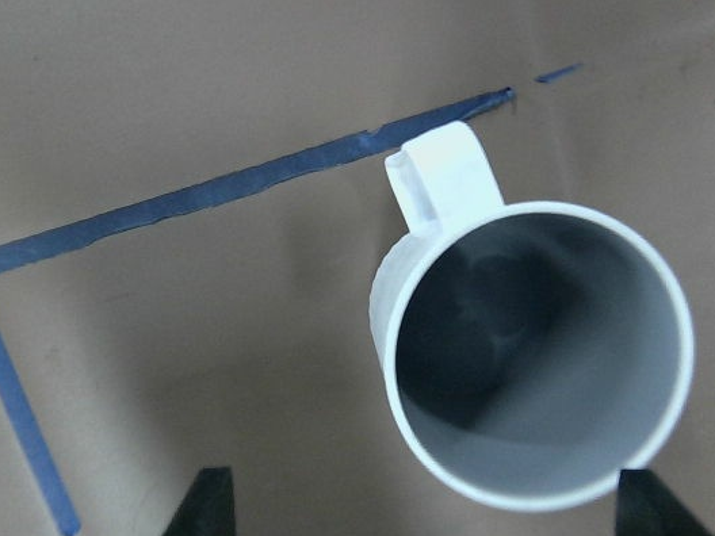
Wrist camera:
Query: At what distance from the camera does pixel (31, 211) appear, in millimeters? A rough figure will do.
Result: 246 millimetres
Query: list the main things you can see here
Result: white mug, blue tape strips, brownish surface, dark gripper tips
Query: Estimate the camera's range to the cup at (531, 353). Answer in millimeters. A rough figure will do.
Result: 249 millimetres
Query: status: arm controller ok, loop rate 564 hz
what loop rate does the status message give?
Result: 564 hz
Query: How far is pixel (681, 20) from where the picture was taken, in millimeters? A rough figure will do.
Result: 247 millimetres
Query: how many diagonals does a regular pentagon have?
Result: five
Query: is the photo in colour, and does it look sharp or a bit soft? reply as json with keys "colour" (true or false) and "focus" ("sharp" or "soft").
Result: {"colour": true, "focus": "soft"}
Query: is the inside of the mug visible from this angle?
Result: yes, it is
